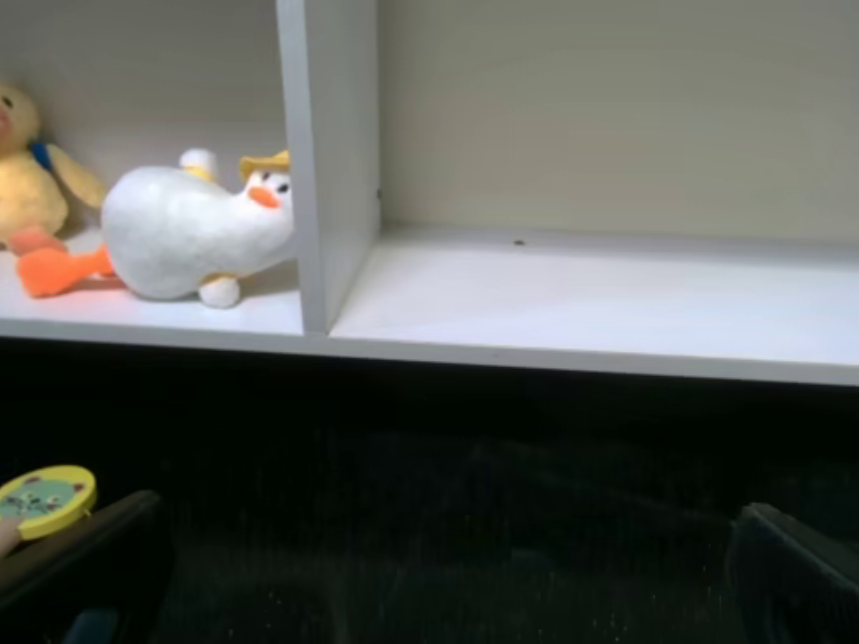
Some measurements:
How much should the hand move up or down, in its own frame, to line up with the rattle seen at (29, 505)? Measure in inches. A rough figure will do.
The gripper should go 6 inches down.
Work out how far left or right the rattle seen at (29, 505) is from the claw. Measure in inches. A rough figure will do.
9 inches left, roughly.
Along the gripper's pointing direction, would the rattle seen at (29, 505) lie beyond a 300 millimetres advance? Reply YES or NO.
NO.
